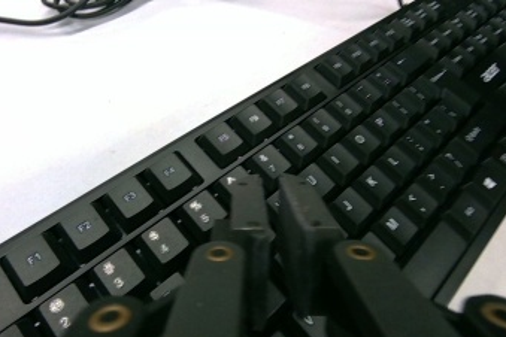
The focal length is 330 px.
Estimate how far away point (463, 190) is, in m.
0.16
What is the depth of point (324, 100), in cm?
17.3
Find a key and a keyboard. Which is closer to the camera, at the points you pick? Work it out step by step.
Key: at (33, 266), depth ≈ 10.8 cm
Keyboard: at (409, 121), depth ≈ 17.4 cm
Compare the depths: 10.8 < 17.4
Answer: key
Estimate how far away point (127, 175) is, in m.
0.13
